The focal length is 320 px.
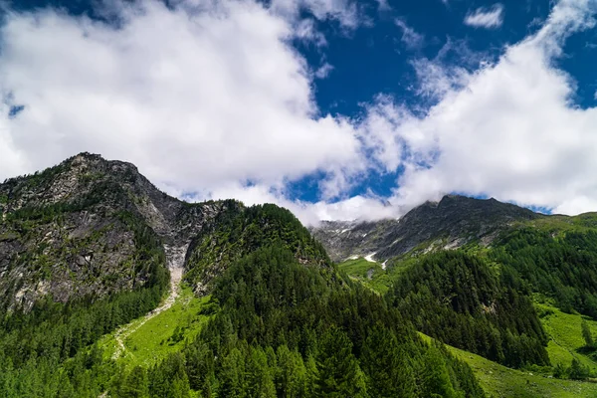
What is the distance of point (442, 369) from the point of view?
63.2 m

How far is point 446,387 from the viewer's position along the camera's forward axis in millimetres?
60438

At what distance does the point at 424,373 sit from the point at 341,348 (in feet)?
102

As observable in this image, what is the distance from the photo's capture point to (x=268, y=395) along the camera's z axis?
245 ft

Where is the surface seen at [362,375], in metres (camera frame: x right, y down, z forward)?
(15.01, 41.30, 74.38)

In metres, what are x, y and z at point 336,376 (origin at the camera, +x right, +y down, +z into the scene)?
(6.48, 30.05, 53.81)

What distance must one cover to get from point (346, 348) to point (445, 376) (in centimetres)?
2247

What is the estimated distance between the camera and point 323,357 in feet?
184

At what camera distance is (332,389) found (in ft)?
172

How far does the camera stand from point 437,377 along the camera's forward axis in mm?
62281

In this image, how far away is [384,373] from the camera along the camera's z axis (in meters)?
57.8

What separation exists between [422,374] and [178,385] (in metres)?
59.6

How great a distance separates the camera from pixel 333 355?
55.0m

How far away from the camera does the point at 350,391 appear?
2077 inches

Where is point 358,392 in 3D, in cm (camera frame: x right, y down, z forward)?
(1068, 3433, 5641)
